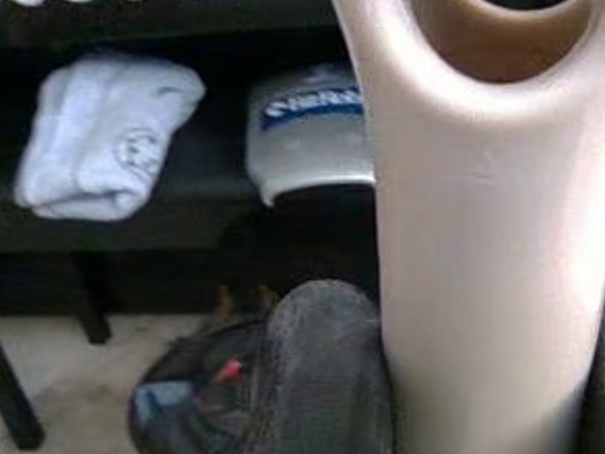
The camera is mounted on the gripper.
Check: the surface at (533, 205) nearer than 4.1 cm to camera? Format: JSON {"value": false}
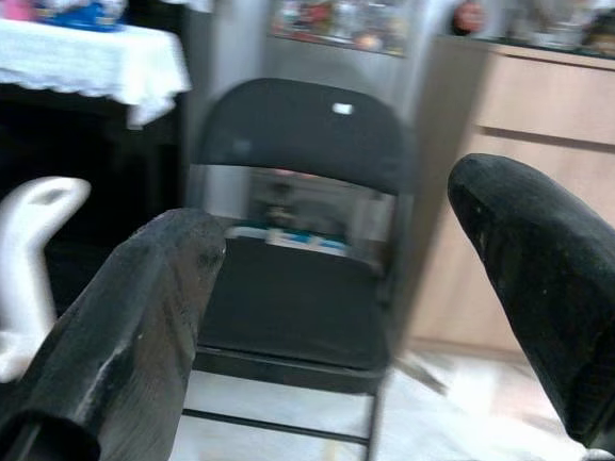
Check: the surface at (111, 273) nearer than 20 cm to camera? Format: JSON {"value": true}
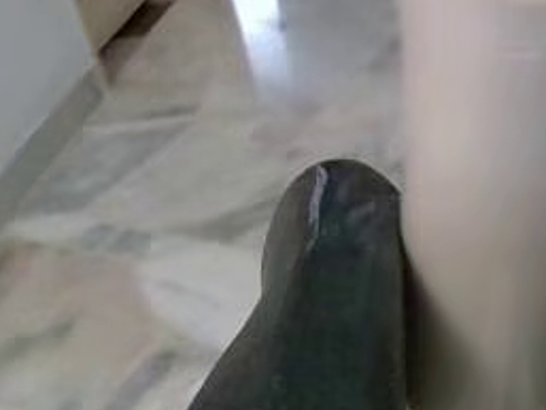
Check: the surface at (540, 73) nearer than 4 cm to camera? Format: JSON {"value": false}
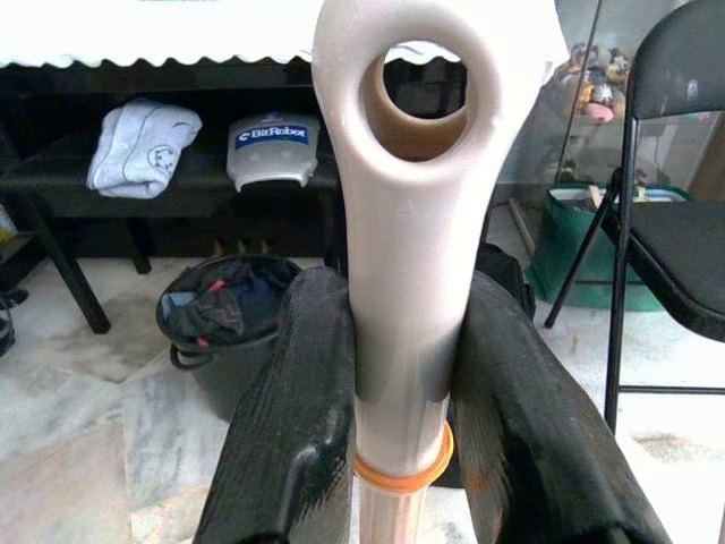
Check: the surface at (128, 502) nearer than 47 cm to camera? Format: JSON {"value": false}
